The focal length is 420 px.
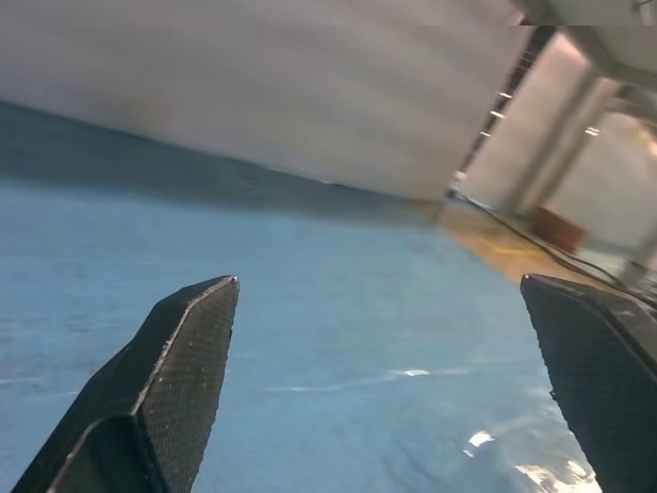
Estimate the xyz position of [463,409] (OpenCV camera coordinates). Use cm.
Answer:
(10.2, 12.3, 30.8)

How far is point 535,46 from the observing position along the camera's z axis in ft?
3.037

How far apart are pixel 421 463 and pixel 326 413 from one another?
6.3 centimetres

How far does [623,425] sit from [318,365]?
0.778ft

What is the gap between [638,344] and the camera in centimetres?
6.5

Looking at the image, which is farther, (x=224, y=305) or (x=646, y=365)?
(x=224, y=305)

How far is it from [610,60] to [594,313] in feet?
3.575

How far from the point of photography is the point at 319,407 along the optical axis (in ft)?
0.840

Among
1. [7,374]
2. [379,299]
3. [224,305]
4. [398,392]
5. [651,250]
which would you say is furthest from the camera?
[651,250]

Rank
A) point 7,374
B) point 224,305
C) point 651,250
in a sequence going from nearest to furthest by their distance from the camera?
point 224,305 < point 7,374 < point 651,250

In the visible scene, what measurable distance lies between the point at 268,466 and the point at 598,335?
179mm

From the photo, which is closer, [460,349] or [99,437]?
[99,437]

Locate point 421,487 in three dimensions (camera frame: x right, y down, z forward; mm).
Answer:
(52, 135, 229)

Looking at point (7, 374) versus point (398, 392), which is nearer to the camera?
point (7, 374)

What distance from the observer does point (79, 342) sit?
23.3 cm

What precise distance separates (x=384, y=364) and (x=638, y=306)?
0.264m

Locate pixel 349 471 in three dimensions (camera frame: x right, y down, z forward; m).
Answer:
(0.012, 0.121, 0.220)

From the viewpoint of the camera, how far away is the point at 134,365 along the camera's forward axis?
0.066m

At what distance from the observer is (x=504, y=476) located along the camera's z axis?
0.261 meters

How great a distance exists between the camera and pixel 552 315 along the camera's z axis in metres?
0.089

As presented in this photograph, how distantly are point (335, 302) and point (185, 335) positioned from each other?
312mm

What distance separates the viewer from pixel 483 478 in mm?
252

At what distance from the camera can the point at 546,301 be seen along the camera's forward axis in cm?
9.1
